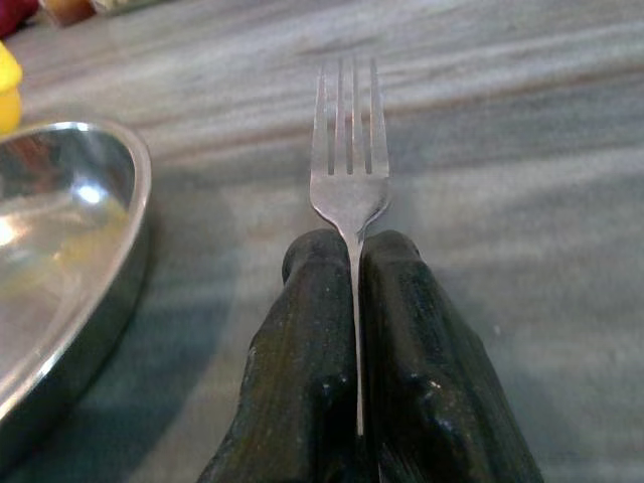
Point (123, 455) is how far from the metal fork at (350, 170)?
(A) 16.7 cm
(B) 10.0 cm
(B)

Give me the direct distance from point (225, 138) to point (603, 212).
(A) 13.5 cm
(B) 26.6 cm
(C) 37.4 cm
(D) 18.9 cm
(A)

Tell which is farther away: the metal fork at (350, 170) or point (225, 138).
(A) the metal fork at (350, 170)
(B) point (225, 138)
(B)

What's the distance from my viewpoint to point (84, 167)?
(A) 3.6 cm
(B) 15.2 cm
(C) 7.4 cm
(B)

